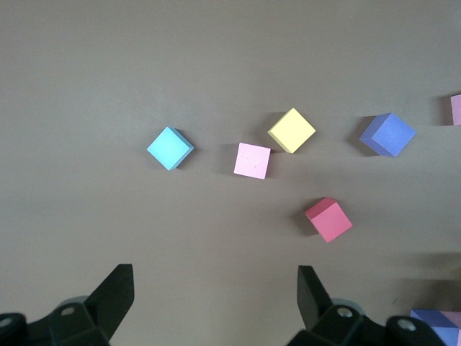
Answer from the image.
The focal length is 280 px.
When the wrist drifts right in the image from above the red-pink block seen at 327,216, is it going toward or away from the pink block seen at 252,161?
Away from.
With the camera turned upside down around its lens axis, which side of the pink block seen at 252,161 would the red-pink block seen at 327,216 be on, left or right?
Left.
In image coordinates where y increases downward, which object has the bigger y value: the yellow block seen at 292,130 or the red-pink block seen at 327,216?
The red-pink block.
